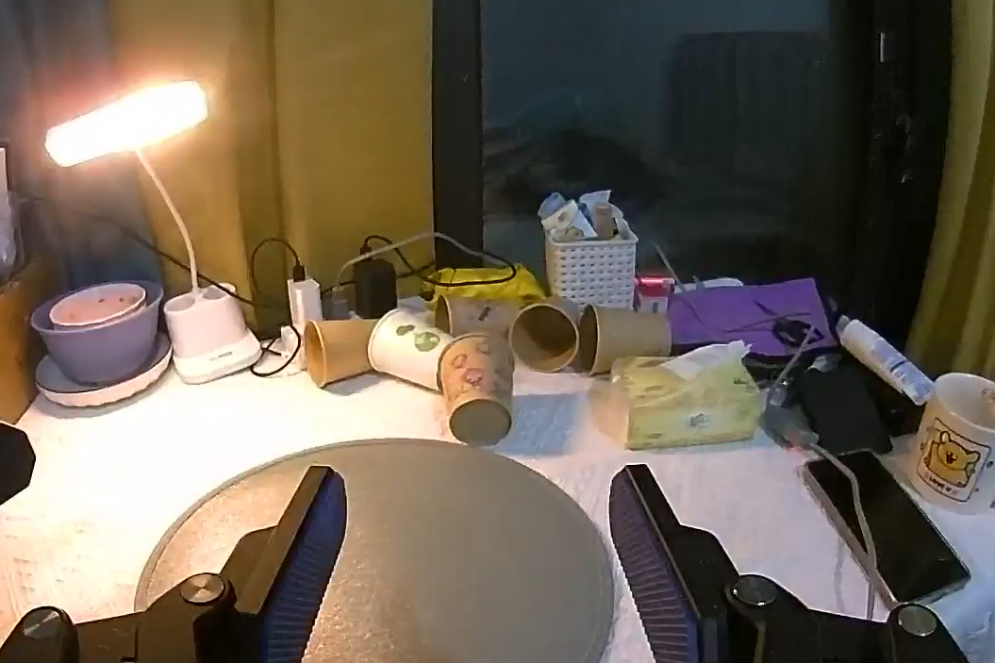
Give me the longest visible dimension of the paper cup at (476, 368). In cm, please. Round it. 10 centimeters
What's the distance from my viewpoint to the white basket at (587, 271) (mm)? 647 millimeters
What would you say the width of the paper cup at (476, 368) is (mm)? 59 millimeters
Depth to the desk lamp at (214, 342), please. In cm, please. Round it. 62 centimeters
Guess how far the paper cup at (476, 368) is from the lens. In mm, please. 492 millimeters
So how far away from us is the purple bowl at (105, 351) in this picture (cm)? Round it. 52 centimeters
